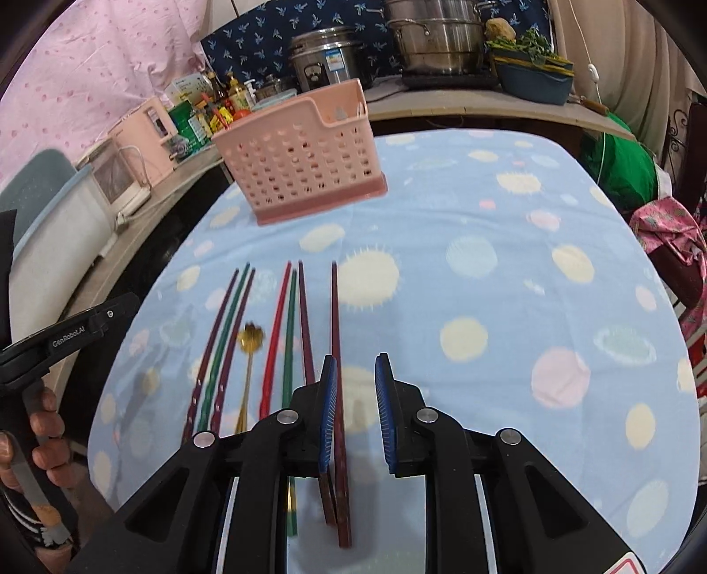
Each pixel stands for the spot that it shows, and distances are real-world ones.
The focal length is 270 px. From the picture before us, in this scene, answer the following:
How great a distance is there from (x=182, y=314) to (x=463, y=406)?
0.317 metres

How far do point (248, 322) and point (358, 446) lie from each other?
0.515 ft

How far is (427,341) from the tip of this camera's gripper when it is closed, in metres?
0.081

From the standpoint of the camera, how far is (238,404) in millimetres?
198

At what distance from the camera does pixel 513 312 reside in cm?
18.4

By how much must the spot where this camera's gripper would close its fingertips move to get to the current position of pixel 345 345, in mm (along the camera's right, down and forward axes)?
(-8, 1, 81)

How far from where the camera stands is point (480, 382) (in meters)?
0.162

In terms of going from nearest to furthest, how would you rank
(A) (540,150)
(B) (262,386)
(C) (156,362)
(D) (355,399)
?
(D) (355,399)
(B) (262,386)
(C) (156,362)
(A) (540,150)

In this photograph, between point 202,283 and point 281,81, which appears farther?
point 281,81

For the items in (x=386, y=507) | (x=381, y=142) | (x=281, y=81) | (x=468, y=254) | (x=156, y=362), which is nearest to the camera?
(x=386, y=507)

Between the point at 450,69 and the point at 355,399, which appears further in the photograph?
the point at 450,69

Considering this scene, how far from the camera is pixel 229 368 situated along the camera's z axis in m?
0.224

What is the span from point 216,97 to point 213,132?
201 mm

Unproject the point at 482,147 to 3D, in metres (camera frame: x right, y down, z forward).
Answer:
(0.205, -0.242, 0.360)

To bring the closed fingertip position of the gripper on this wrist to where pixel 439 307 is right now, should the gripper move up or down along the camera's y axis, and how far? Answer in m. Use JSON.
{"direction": "up", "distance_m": 0.028}

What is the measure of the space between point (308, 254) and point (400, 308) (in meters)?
0.125

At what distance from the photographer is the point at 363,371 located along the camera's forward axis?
0.631 ft

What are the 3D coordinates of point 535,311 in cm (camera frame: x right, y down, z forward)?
(13.9, 1.2, 17.8)

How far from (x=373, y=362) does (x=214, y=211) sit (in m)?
0.440

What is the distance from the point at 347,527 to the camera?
12.3 cm

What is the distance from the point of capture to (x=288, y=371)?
20.6cm

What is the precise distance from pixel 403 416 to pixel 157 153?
84.7 centimetres

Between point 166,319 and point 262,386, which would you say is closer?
point 262,386

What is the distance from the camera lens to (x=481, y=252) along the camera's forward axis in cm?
22.6

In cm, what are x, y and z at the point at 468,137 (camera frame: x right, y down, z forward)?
(19.8, -27.7, 39.0)

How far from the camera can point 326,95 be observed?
271 millimetres

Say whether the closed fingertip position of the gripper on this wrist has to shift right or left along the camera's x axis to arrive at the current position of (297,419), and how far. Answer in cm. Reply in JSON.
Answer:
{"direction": "left", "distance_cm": 1.8}
